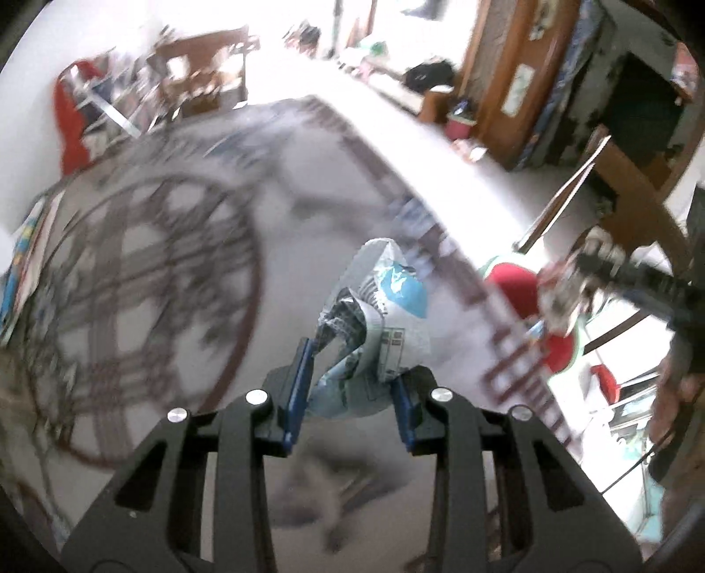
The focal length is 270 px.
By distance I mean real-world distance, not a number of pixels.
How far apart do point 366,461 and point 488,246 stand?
149.1 cm

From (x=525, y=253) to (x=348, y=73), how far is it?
360.7 centimetres

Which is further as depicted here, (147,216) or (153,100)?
(153,100)

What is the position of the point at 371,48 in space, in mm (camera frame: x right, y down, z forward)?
(263, -2934, 2572)

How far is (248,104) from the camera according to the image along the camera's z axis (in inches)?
20.83

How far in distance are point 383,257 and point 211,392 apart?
201 millimetres

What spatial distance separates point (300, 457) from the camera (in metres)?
0.185

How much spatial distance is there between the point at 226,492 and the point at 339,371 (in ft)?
0.192

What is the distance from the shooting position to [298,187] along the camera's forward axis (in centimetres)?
36.0

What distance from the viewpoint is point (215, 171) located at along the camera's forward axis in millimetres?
370

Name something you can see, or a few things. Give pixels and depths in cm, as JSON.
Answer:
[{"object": "crumpled white-and-blue plastic snack wrapper", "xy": [379, 318], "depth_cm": 9.2}]

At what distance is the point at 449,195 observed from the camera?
1.625 meters

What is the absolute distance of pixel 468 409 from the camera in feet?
0.223

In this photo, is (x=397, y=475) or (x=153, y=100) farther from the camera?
(x=153, y=100)

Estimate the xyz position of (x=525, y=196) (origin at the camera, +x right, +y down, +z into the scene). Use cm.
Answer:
(140.2, -64.5, 178.6)

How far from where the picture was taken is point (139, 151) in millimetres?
407

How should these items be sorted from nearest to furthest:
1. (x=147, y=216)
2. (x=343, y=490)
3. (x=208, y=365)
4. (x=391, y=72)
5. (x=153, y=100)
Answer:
(x=343, y=490) → (x=208, y=365) → (x=147, y=216) → (x=153, y=100) → (x=391, y=72)

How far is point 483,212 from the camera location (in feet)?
5.169
